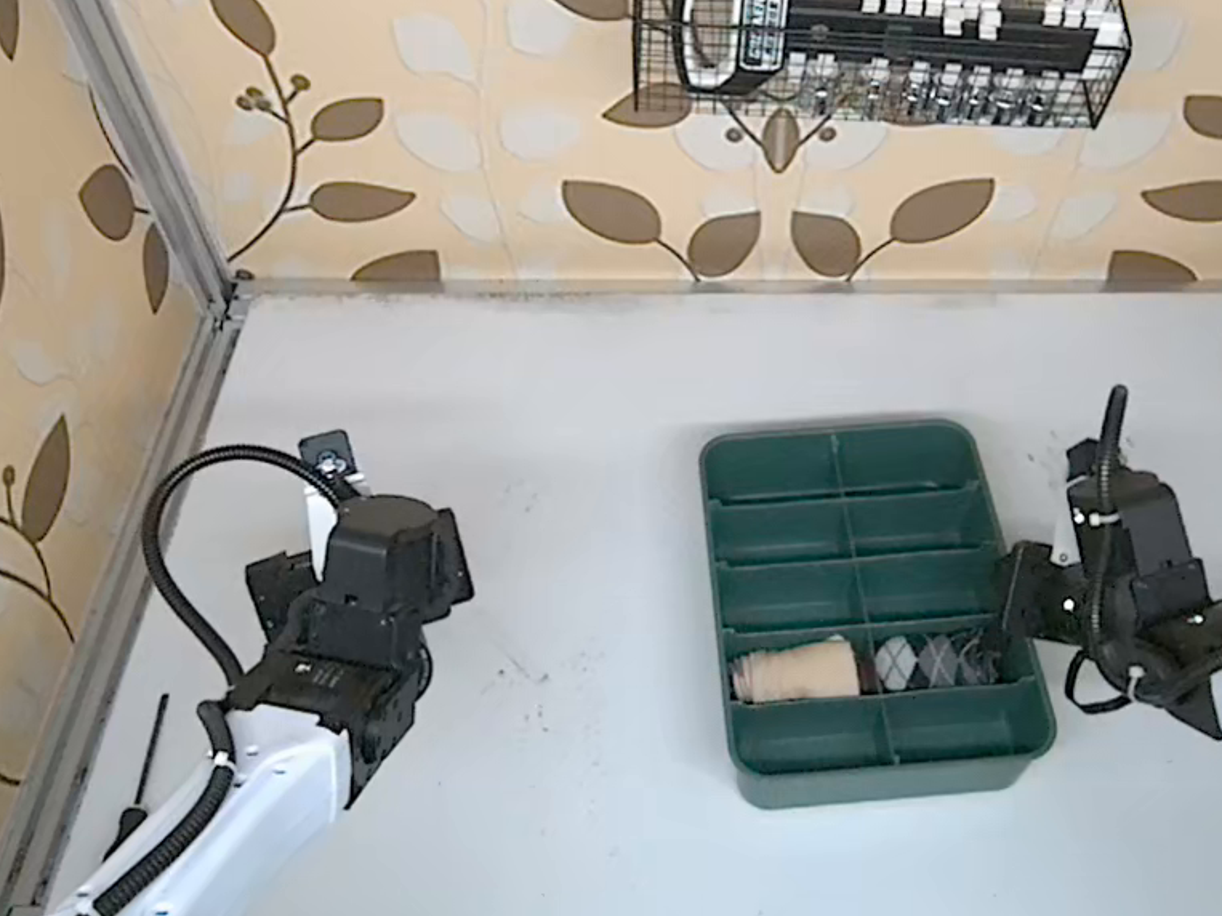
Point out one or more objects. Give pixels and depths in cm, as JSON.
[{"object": "black socket set holder", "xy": [740, 18], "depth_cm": 84.9}]
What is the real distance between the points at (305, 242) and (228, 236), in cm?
8.1
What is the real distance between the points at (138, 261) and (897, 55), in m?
0.755
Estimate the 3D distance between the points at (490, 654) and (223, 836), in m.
0.458
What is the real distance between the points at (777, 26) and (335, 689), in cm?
54.3
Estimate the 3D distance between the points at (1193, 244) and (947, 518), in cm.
43.8
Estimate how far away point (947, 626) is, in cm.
90.7
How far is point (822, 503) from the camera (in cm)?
98.3
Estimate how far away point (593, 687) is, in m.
0.947
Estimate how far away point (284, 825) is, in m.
0.551
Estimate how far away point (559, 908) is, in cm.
124.2
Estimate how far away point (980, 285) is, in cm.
123.7
